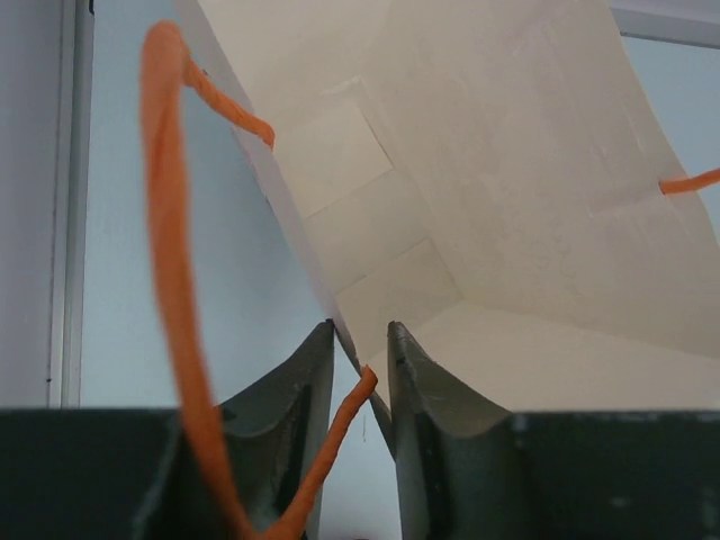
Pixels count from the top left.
The spot at pixel [63, 456] lies at roughly 1.2 inches from the camera.
Taking depth into account, the spot at pixel [694, 83] and the spot at pixel [489, 298] are 12.7 inches apart.
In camera coordinates, the spot at pixel [36, 123] has a depth of 13.3 inches.
Judging by eye, the spot at pixel [489, 298] is 13.6 inches from the camera.
The spot at pixel [694, 83] appears at a camera distance of 17.0 inches.
Relative to the camera, the spot at pixel [399, 306] sits at a depth of 15.7 inches.
